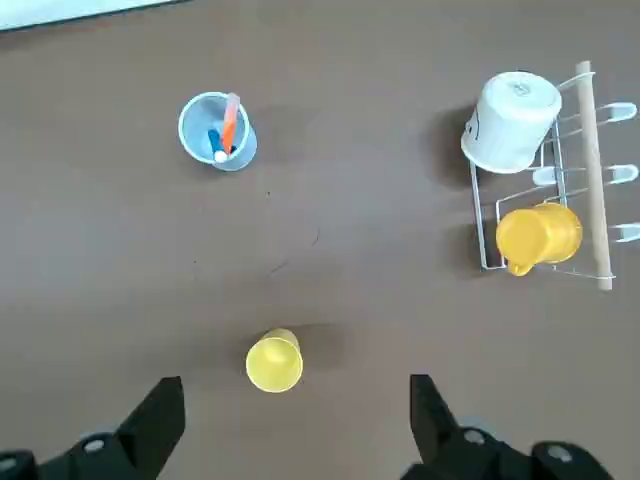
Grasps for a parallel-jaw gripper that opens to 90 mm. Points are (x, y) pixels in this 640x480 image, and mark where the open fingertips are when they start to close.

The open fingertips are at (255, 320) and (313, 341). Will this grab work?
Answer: No

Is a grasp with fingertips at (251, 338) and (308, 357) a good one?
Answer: Yes

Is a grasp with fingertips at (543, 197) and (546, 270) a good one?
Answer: Yes

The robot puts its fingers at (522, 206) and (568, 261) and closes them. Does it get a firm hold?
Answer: No

